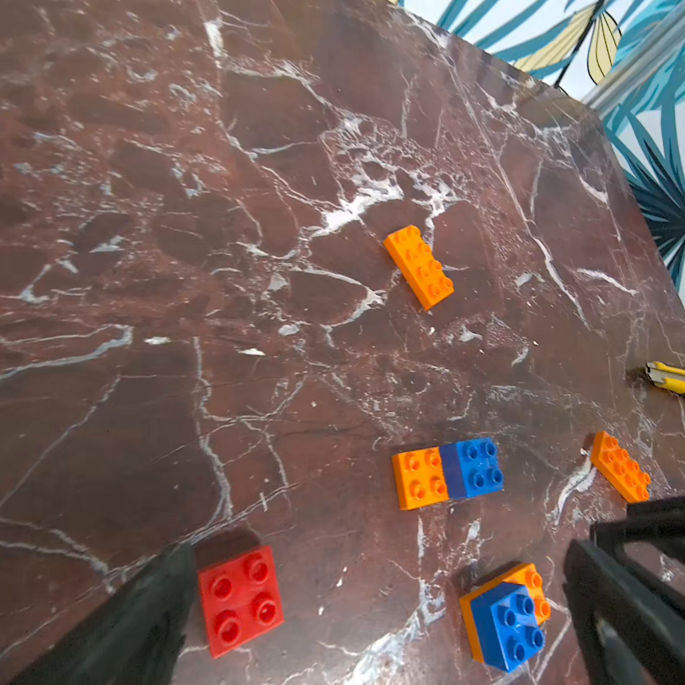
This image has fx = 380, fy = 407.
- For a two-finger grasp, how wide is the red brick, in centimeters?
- Probably around 3.2cm.
